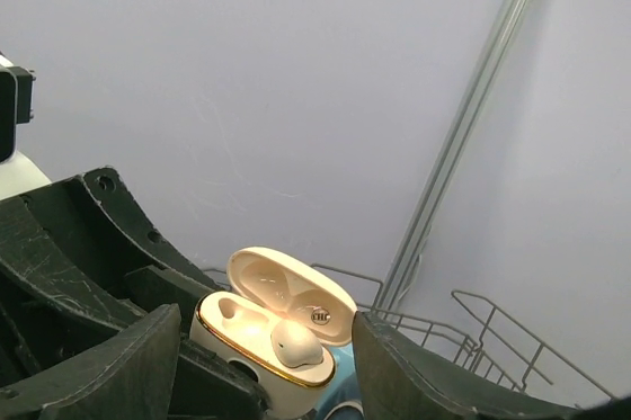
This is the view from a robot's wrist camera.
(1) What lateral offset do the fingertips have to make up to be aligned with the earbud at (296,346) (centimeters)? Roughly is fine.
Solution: right: 1 centimeter
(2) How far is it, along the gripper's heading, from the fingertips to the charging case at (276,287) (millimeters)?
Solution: 16 millimeters
